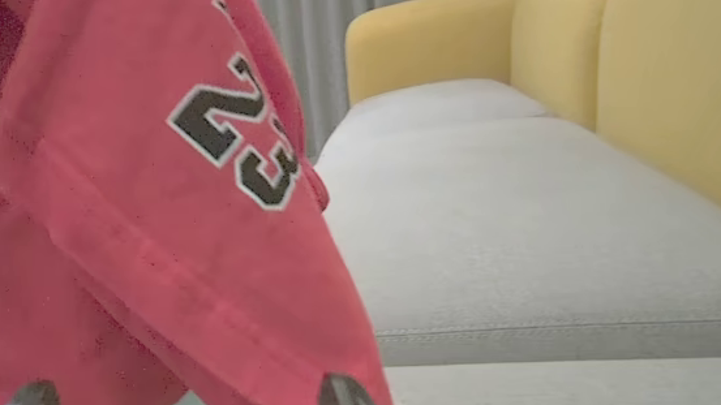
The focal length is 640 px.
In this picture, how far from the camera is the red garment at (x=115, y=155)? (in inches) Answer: About 6.2 in from the camera.
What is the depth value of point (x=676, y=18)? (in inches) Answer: Point (x=676, y=18) sits about 44.7 in away.
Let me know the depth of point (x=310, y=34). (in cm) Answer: It's about 371.0 cm away.
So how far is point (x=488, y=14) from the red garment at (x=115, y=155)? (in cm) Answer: About 272.3 cm, straight-line.
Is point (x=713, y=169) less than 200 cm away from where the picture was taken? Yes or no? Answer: Yes.
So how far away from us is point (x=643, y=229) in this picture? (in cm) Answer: Its depth is about 72.4 cm.
